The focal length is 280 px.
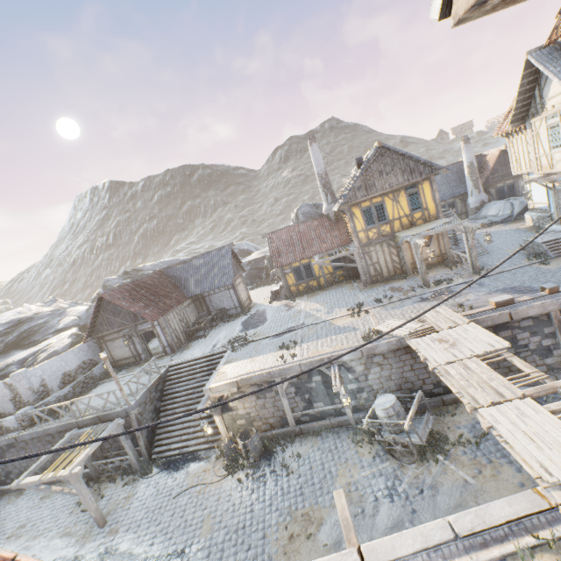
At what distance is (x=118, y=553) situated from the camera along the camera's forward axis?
1071 cm

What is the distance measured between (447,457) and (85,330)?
110ft

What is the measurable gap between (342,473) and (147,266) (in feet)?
127

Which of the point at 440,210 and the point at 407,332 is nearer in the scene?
the point at 407,332

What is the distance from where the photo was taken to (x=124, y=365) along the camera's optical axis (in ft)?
69.5

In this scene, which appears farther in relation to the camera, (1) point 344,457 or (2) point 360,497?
(1) point 344,457

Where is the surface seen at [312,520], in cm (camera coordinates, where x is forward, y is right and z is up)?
(947, 108, -809)

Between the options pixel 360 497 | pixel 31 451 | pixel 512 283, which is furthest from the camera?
pixel 31 451

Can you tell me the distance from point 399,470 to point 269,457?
219 inches

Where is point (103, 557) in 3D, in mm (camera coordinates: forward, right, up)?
(10789, -6794, -10637)

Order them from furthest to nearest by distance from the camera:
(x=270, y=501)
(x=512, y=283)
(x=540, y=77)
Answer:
(x=540, y=77) → (x=512, y=283) → (x=270, y=501)

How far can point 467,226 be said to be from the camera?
596 inches

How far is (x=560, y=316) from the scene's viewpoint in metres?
11.2

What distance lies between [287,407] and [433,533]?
341 inches

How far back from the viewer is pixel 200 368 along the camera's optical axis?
17797mm

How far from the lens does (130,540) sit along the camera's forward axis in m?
11.1

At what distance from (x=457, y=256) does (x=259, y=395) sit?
14852 millimetres

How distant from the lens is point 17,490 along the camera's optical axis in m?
16.7

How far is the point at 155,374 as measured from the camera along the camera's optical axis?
17.4 m

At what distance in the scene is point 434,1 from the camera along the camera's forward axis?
131cm

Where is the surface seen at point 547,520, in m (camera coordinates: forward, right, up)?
(4.88, 4.64, -4.17)

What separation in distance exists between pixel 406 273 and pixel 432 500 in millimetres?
13897

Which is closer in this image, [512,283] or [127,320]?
[512,283]
